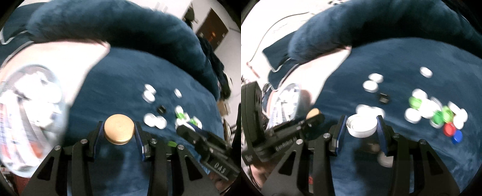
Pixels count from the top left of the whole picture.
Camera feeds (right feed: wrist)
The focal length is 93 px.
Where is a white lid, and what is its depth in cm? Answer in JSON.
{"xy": [361, 127], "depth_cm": 11.3}
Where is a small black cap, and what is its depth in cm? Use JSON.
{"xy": [383, 98], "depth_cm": 22.1}
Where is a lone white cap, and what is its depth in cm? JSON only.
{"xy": [426, 72], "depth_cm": 23.0}
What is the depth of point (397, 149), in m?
0.06
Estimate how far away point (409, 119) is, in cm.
17.1
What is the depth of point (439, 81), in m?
0.21
